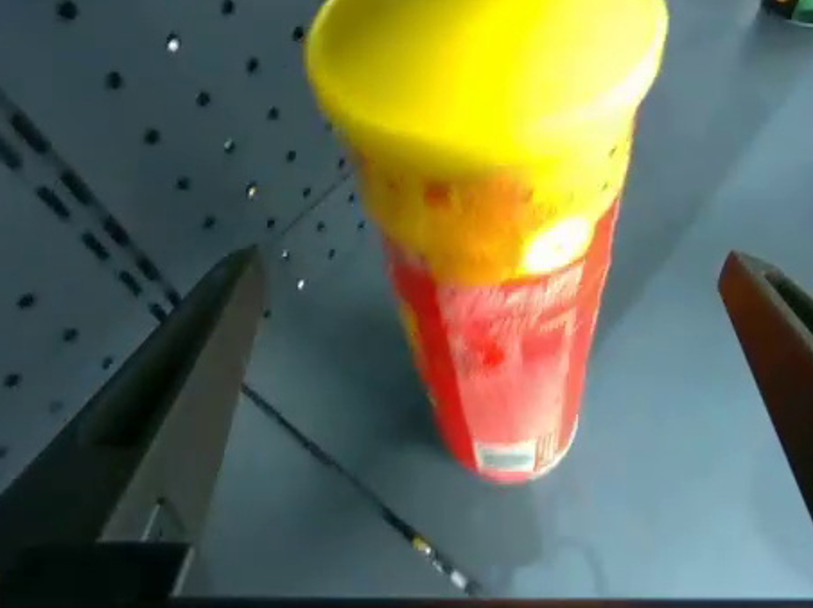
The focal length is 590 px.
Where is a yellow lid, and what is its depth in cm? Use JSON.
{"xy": [483, 60], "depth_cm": 10.7}
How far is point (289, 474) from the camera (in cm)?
28.4
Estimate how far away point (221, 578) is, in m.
0.261
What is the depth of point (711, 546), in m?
0.245
